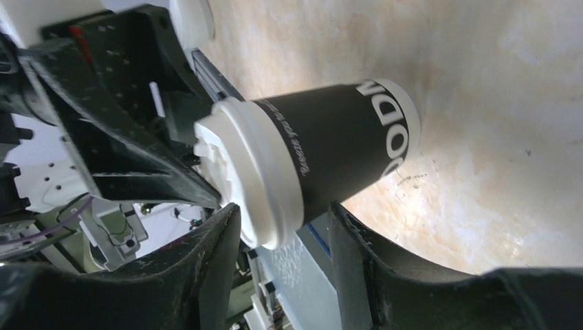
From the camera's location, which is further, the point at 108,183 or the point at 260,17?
the point at 260,17

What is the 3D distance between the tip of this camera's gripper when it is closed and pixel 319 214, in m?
0.024

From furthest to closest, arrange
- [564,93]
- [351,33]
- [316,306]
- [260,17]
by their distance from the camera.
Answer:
[316,306]
[260,17]
[351,33]
[564,93]

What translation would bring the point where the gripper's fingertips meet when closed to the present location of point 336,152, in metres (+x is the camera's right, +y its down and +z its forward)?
(0.027, -0.028, 0.005)

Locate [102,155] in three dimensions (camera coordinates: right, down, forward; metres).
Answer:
(-0.118, -0.008, 0.183)

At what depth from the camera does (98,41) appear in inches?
6.73

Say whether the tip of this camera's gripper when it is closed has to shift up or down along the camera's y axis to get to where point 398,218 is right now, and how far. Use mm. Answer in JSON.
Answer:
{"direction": "down", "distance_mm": 21}

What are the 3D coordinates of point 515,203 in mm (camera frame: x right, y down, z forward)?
(111, 18, 146)

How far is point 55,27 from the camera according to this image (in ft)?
0.525

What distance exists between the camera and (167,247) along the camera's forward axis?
90 mm

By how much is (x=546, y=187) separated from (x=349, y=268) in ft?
0.338

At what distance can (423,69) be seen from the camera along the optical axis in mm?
166

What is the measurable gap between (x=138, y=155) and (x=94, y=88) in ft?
0.142

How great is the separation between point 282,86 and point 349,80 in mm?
127

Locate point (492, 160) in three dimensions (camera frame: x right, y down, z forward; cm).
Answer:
(10.2, -0.3, 14.9)

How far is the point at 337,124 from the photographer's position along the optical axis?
0.158 metres

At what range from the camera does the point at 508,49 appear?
126mm

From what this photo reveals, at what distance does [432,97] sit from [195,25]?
43.9 centimetres

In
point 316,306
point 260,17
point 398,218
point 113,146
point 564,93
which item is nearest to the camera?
point 564,93

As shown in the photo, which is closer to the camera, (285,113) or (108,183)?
(285,113)

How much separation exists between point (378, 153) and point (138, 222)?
950 millimetres

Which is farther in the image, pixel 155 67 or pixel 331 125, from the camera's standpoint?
pixel 155 67

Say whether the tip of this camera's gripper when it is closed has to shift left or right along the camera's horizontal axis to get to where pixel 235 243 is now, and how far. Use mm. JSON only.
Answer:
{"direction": "left", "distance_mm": 21}

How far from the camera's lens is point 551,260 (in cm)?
14.1

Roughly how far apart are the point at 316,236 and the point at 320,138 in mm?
273

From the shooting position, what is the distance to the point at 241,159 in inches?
5.40

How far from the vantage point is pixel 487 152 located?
150 mm
